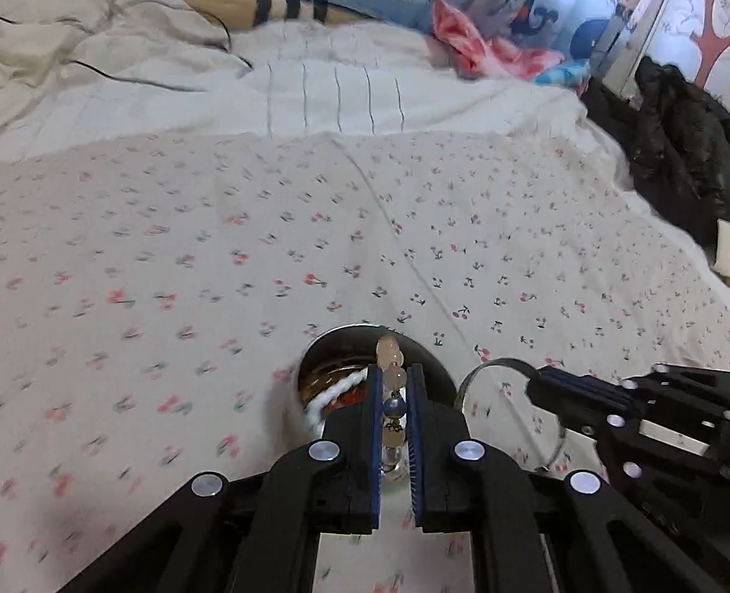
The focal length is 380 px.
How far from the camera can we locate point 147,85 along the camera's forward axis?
437 mm

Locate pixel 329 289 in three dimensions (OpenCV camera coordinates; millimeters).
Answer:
(-29, -6, 306)

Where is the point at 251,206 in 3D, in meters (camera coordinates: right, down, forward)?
(-0.108, -0.084, 0.340)

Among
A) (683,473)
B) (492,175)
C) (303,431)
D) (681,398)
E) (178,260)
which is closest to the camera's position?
(683,473)

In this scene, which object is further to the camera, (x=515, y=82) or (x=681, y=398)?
(x=515, y=82)

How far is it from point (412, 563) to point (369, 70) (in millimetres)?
668

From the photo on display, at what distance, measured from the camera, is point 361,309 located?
30.0cm

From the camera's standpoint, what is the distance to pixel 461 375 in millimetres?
274

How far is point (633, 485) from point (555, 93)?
0.980 metres

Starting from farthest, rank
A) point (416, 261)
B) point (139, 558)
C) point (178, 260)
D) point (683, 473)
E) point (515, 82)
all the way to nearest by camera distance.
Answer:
point (515, 82) → point (416, 261) → point (178, 260) → point (683, 473) → point (139, 558)

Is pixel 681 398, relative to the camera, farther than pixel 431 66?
No

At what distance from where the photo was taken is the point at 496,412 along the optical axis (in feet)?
0.843

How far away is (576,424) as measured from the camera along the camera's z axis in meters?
0.150

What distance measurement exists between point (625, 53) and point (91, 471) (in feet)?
6.058

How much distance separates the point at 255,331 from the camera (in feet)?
0.856

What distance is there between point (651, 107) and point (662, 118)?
0.043 metres

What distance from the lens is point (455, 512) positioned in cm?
6.7

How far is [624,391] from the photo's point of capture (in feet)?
0.495

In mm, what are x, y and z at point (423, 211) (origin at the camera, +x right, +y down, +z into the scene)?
(64, -94, 406)

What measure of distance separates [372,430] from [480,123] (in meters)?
0.664

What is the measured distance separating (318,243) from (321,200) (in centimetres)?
6.0

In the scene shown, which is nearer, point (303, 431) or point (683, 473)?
point (683, 473)

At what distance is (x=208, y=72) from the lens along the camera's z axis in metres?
0.510
